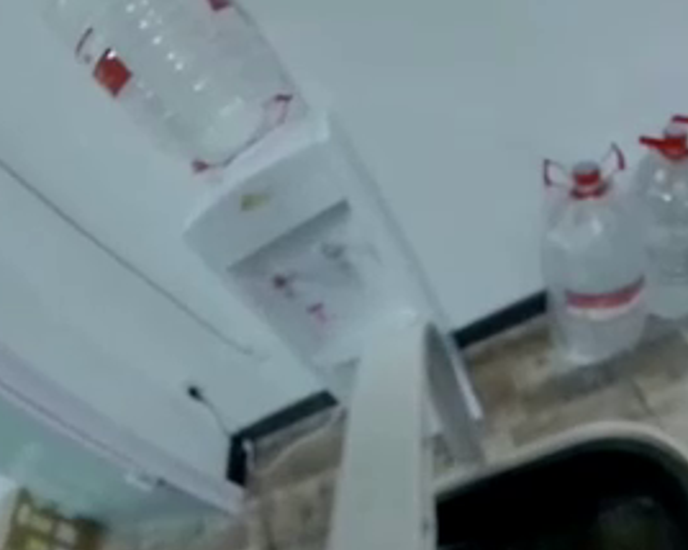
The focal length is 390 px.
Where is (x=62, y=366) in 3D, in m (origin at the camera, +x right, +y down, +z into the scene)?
(-0.772, 0.204, 0.928)

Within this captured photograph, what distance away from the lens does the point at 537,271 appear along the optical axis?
3.381 feet

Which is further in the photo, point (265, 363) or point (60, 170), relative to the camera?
point (265, 363)

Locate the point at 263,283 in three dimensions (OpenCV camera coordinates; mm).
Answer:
(-142, 13, 691)

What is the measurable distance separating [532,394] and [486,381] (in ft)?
0.47

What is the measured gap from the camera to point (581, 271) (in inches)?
30.23

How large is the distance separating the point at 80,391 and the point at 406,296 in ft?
2.96

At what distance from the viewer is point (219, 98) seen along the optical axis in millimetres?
689

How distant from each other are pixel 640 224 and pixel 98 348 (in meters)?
1.45

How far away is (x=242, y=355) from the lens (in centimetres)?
113.3

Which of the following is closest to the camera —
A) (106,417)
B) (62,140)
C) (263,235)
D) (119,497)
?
(263,235)

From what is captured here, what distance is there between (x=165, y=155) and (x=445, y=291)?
758 millimetres

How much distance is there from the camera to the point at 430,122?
2.746 ft

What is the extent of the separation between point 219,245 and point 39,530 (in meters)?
1.83

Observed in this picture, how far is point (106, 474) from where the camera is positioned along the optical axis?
100.9cm

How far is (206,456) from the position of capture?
1.16 m

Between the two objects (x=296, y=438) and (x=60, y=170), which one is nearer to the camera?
(x=60, y=170)

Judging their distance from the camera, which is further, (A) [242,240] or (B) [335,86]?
(B) [335,86]

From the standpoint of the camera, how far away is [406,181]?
90.0 cm

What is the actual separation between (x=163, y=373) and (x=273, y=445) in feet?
1.51

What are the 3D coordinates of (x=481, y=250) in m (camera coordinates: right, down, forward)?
(0.354, -0.073, 0.993)

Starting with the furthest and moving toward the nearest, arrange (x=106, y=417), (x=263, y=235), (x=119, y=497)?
(x=119, y=497)
(x=106, y=417)
(x=263, y=235)

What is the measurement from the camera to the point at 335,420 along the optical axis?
122.2 cm
